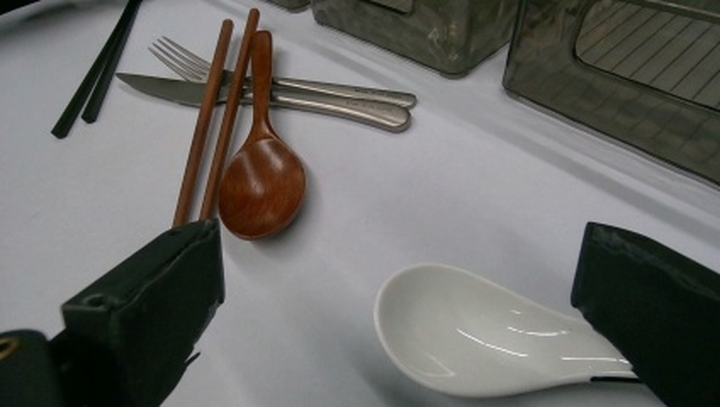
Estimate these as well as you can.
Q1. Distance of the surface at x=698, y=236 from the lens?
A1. 0.142 metres from the camera.

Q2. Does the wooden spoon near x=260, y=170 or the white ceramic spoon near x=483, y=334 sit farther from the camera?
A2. The wooden spoon, it's more distant.

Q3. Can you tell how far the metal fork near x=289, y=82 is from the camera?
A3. Somewhere near 0.241 metres.

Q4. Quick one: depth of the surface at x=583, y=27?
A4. About 0.157 metres from the camera.

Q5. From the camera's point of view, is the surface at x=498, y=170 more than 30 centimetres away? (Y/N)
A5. N

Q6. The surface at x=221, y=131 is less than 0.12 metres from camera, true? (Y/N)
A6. N

